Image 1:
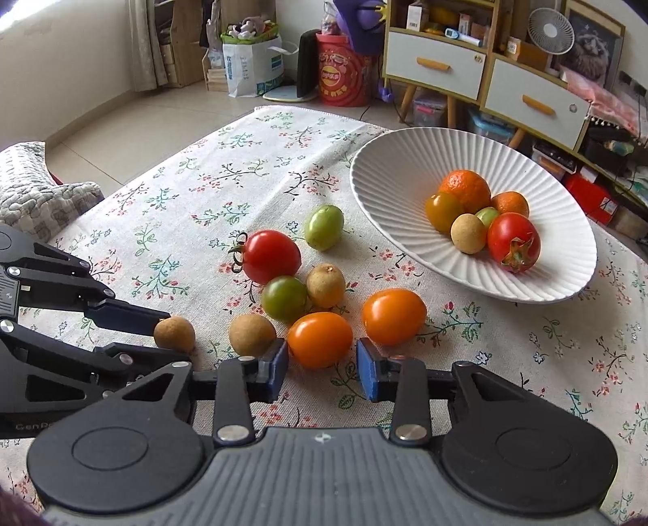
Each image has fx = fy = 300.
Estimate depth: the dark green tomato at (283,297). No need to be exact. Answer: 170 mm
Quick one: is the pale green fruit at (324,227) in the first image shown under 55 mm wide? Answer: yes
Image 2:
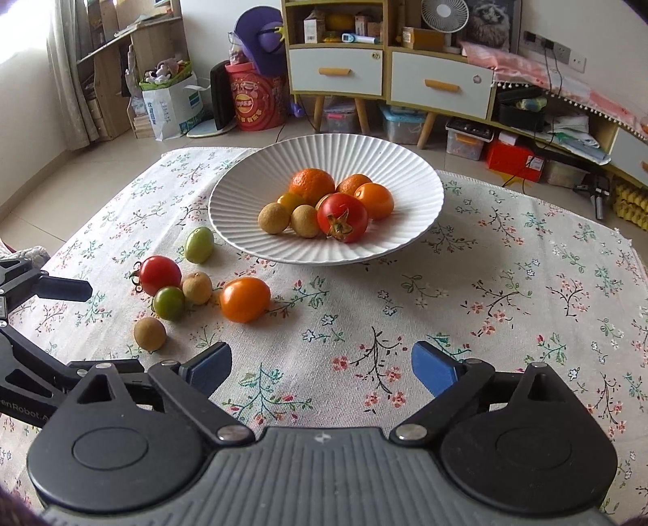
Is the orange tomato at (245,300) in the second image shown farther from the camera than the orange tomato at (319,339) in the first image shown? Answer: yes
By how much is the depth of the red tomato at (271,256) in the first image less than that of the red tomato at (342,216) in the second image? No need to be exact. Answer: 27 mm
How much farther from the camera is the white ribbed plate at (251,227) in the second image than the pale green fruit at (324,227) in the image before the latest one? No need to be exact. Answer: 40 mm
